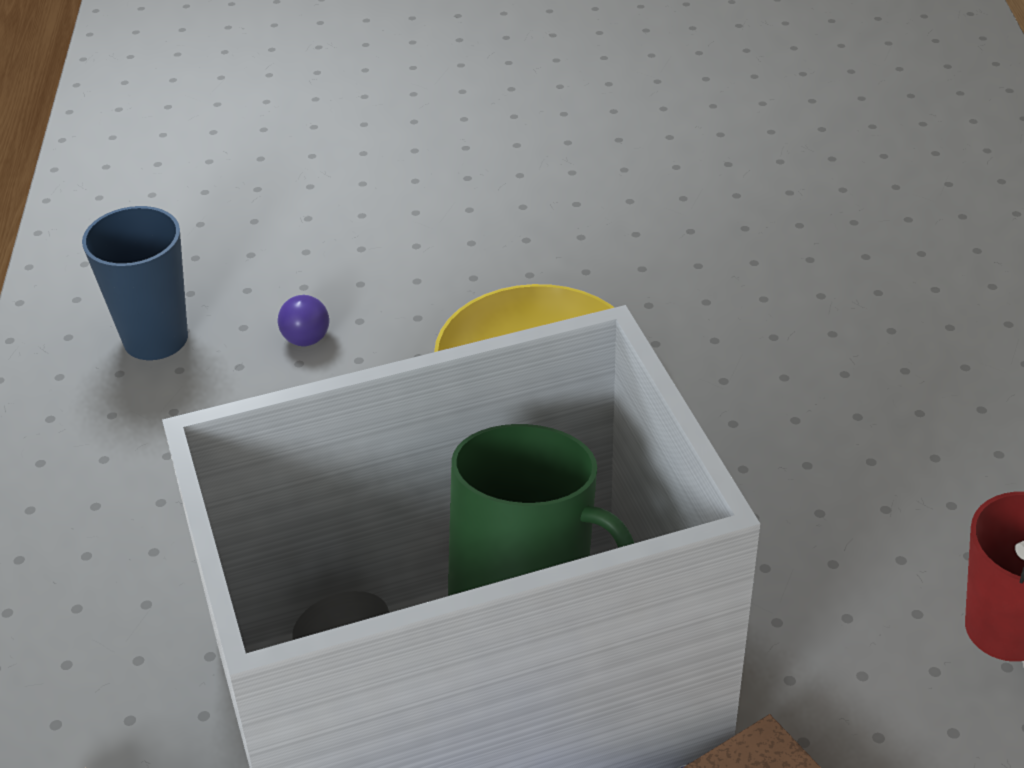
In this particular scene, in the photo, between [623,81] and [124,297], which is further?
[623,81]

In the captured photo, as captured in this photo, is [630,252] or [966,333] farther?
[630,252]

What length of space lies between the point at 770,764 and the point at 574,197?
0.65m

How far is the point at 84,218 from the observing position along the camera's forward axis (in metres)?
1.48

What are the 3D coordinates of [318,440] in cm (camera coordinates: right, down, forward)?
(-12.1, 3.5, 100.3)

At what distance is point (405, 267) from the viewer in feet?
4.63

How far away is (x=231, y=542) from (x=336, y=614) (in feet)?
0.27

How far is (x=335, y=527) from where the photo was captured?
1.06 m

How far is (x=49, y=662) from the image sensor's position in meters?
1.11

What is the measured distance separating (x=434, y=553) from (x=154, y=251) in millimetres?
395

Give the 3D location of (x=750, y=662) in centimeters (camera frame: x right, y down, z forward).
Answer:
(16.3, 19.0, 109.2)

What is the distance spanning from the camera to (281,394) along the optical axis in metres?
0.98

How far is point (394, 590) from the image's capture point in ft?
3.68

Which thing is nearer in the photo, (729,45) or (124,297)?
(124,297)

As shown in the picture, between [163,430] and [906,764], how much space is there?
0.62 metres

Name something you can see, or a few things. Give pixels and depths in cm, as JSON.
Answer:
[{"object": "ball", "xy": [303, 320], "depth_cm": 130.9}]

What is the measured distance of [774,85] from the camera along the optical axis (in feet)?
5.28

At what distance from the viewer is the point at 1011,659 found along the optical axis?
1004 mm
